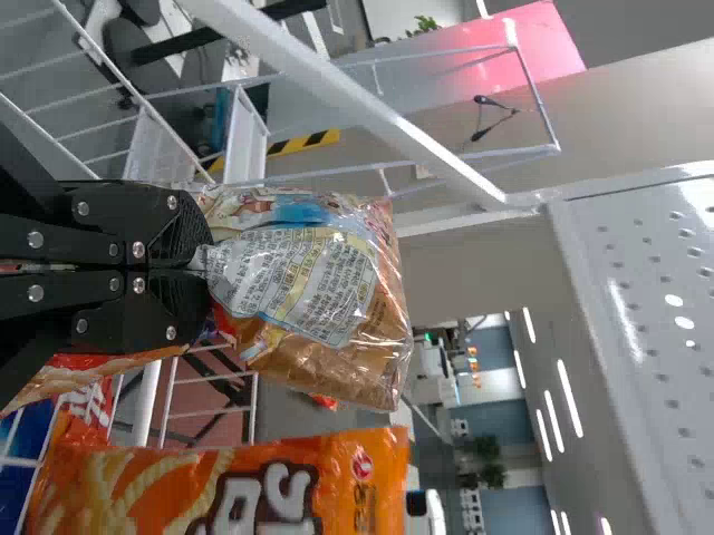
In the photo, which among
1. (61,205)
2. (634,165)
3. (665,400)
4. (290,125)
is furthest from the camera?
(290,125)

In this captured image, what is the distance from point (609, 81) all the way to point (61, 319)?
6.530 feet

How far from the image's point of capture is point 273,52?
0.744 feet

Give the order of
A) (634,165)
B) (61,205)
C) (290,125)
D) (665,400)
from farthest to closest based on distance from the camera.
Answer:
(290,125) → (634,165) → (665,400) → (61,205)

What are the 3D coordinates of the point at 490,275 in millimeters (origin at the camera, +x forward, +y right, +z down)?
(1737, 507, 44)

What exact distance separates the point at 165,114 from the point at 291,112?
1.948ft

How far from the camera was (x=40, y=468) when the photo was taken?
266mm

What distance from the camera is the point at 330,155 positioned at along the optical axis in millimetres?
1938

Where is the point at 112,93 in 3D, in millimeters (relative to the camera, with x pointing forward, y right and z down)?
(1739, -997, -689)

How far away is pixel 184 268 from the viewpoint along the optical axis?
15.1 centimetres

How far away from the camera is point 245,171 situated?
5.576 ft

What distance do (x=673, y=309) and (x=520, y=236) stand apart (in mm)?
1336

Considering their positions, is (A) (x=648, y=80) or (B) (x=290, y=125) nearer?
(A) (x=648, y=80)

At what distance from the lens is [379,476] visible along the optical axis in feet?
0.867

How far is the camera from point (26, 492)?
0.260m

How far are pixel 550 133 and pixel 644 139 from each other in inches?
15.11

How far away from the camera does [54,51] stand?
4.932ft

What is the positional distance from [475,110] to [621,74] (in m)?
0.549

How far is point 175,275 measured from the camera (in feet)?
0.469

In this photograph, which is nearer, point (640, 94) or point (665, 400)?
point (665, 400)

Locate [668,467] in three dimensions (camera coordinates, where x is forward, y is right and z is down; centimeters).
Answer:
(23.7, 16.7, 11.1)

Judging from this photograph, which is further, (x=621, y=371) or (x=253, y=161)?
(x=253, y=161)
